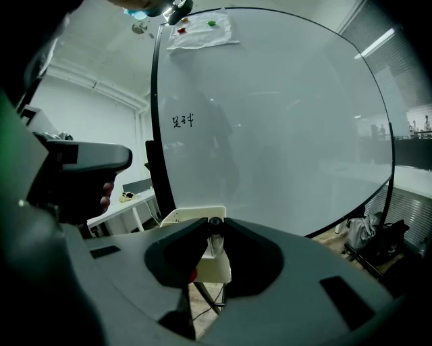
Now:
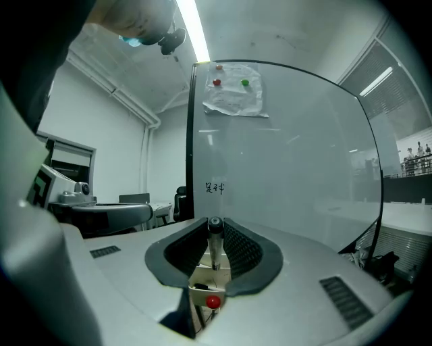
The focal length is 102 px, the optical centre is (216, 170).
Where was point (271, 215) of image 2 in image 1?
[263, 147]
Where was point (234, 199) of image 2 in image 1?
[208, 129]
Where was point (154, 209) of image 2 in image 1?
hidden
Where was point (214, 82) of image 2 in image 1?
[178, 31]
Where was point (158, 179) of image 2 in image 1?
hidden
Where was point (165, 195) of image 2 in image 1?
hidden
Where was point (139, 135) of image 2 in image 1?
[130, 122]
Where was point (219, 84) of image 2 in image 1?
[183, 31]
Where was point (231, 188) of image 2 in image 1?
[202, 116]
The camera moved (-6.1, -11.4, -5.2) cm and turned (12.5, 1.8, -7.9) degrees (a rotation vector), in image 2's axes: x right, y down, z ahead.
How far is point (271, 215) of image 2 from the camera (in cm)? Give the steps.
In image 1: (263, 147)
Lens distortion: too large to triangulate
Depth by eye ≈ 24.7 cm
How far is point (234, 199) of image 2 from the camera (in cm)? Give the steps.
In image 1: (208, 129)
Lens distortion: small
Without the rotation = (208, 129) rotated by (-12.5, -1.8, 7.9) degrees = (209, 152)
Parallax in y = 152 - 199 = -47 px
Pixels from centre = 152 - 170 = -18 px
Depth = (focal length × move down - pixels from centre × move ahead) / parallax = (102 × (-11.4) - (-18) × (-5.2)) / (-47) = (-1162.8 - 93.6) / (-47) = -1256.4 / (-47) = 26.7 cm
